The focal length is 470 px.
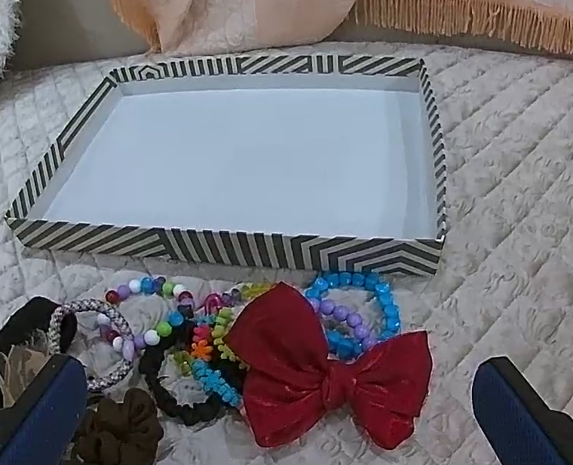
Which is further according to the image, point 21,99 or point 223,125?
point 21,99

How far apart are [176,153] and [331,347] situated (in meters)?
0.231

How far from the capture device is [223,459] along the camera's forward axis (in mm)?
223

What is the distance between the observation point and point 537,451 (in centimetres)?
7.5

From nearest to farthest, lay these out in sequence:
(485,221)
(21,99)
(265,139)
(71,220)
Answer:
(485,221) < (71,220) < (265,139) < (21,99)

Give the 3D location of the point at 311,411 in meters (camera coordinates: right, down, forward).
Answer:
(0.013, 0.088, 0.218)

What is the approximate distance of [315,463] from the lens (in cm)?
21.8

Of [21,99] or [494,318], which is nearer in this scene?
[494,318]

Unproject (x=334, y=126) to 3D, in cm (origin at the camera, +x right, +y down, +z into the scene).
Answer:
(4.2, -9.3, 40.1)

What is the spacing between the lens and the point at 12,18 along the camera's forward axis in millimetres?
479

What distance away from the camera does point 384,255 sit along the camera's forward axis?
277 mm

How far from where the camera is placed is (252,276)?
30.8 cm

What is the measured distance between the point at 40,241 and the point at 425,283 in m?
0.289

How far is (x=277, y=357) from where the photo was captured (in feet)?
0.755

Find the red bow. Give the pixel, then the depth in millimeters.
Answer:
[327,374], 226 millimeters

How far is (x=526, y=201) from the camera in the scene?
1.064ft

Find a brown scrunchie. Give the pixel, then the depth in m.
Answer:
[113,436], 0.215 m

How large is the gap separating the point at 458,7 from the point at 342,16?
12.9 cm

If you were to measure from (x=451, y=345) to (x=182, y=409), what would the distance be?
0.158 metres
